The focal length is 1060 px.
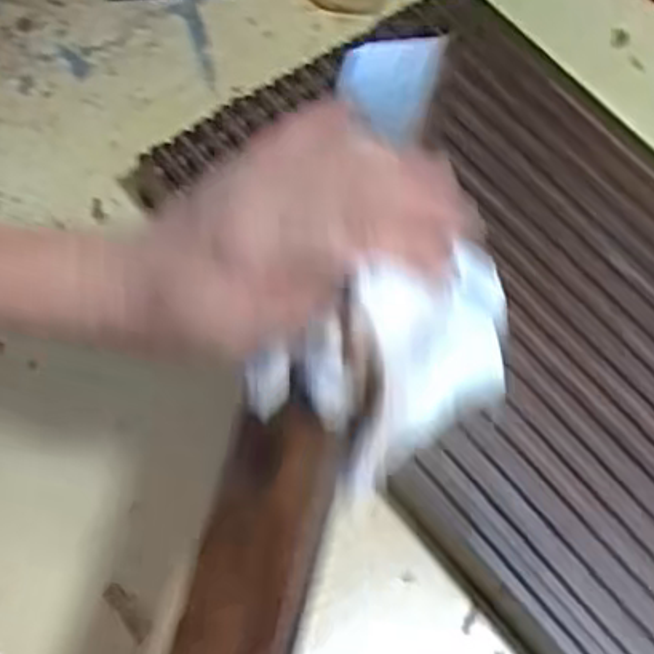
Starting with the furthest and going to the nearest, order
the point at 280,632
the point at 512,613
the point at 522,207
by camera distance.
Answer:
the point at 522,207 → the point at 512,613 → the point at 280,632

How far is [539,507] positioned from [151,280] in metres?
0.245

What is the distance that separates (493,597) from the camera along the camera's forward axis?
0.558 metres

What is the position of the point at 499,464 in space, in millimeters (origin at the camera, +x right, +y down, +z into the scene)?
(88, 70, 548)

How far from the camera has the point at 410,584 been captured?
569 mm

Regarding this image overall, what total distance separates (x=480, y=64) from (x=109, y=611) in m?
0.390

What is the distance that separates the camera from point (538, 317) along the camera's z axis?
60.3 cm

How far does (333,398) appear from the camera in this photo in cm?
39.8

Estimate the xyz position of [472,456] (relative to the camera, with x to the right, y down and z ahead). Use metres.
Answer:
(0.073, 0.065, 0.542)

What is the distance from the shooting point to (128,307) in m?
0.427

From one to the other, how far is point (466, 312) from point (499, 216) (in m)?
0.207

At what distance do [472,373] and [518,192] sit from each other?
22.8 centimetres

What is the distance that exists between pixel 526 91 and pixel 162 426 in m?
0.306

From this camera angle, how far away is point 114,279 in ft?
1.395

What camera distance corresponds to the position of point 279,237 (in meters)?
0.410

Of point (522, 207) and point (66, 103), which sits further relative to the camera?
point (66, 103)

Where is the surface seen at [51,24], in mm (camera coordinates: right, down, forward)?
(-192, -211, 724)

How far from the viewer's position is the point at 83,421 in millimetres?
603

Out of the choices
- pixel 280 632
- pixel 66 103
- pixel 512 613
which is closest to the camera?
pixel 280 632

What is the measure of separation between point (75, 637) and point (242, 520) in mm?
198

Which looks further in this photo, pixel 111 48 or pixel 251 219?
pixel 111 48

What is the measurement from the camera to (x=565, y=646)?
1.759 feet

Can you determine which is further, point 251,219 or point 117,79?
point 117,79
